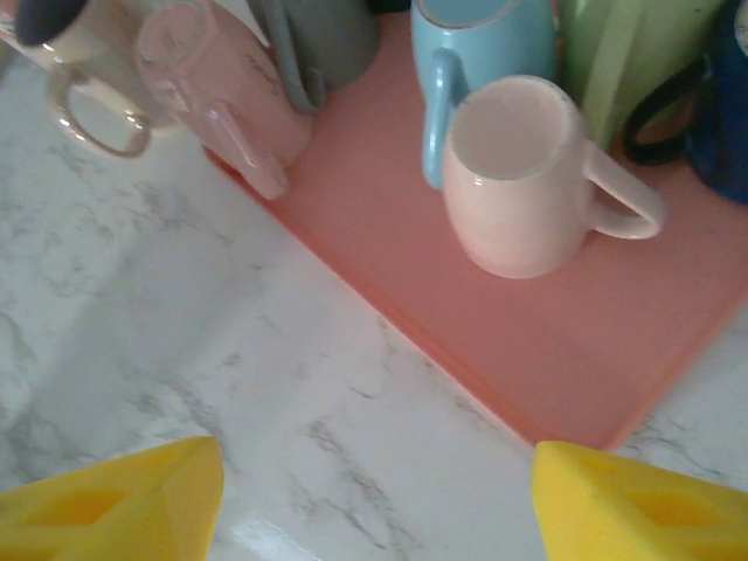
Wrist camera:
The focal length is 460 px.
1. Which way, left or right, should the cream mug near <523, 160> be pushed, as seen from the camera, to bring it to the middle of the picture?
left
2. Should the camera swing left or right to carry the tray near <573, 351> away from the centre of the view?
left
3. Knock the grey mug near <323, 40> into the pale pink mug near <203, 63>: which way does the pale pink mug near <203, 63> go on camera, left or right?
left
4. To get the pale pink mug near <203, 63> out of the picture by the longest sideways route, do I slide it right or left?
right
5. To wedge a folded napkin into the gap between the grey mug near <323, 40> and the cream mug near <523, 160>, which side of the grey mug near <323, 40> should it go against, from the camera's view: left or right?
right
6. If only the left half of the picture were kept, would the part of the tray near <573, 351> be cropped out?
yes
